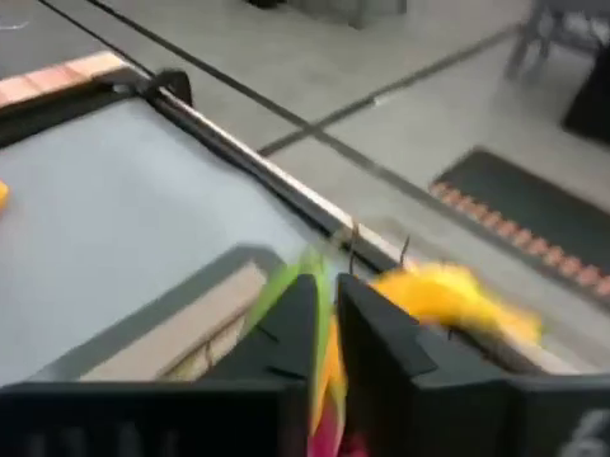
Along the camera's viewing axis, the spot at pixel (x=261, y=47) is 105.1in out.
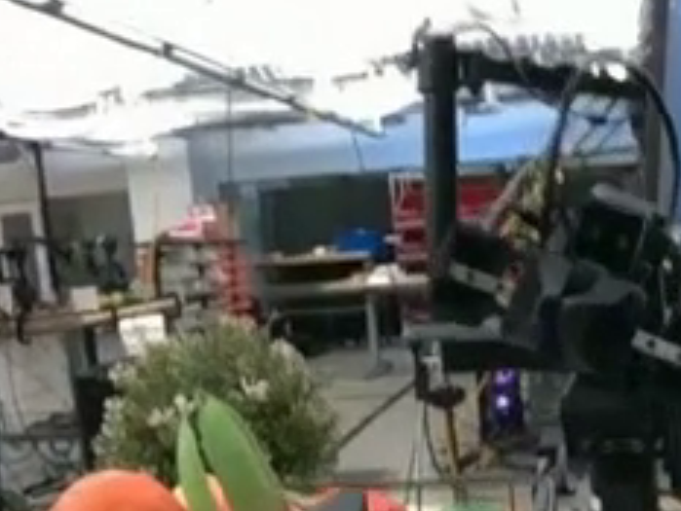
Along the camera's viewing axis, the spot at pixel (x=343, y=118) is 190.1in out.
